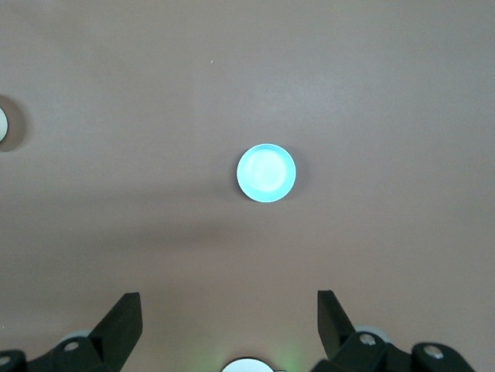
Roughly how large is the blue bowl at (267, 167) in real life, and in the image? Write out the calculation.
Actual size: about 12.2 cm
Edges: (245, 193), (287, 152)
Size in pixels = sqrt((287 - 245)^2 + (193 - 152)^2) = 59 px
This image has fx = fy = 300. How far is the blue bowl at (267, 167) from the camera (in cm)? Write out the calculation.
Depth = focal length * actual size / size in pixels = 300 * 12.2 / 59 = 62.0 cm
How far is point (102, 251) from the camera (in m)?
0.689
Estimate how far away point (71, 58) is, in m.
0.609
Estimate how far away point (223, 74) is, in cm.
61.1
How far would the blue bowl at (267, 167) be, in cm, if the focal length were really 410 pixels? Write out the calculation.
Depth = focal length * actual size / size in pixels = 410 * 12.2 / 59 = 84.8 cm
